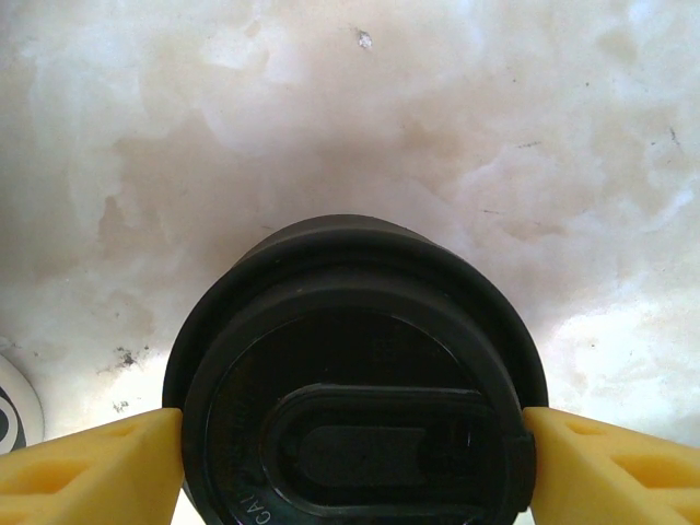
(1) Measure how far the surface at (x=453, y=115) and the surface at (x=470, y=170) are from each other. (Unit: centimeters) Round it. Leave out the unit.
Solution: 2
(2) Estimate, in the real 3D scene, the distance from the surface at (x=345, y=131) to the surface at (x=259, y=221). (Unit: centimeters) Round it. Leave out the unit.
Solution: 4
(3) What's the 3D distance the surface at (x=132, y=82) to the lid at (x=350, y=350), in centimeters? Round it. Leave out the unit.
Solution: 11
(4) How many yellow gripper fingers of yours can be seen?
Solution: Two yellow gripper fingers can be seen.
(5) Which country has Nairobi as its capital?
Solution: Kenya
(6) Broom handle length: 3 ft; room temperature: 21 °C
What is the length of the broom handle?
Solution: The broom handle is 3 ft long.
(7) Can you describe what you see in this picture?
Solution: A round black plastic lid sits between two yellow gripper fingers above a pale, marbled surface with brownish patches, and part of a white round object with a dark marking shows at the left edge.
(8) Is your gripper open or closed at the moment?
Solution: My gripper is partly open, with its two fingers apart on either side of the black lid.
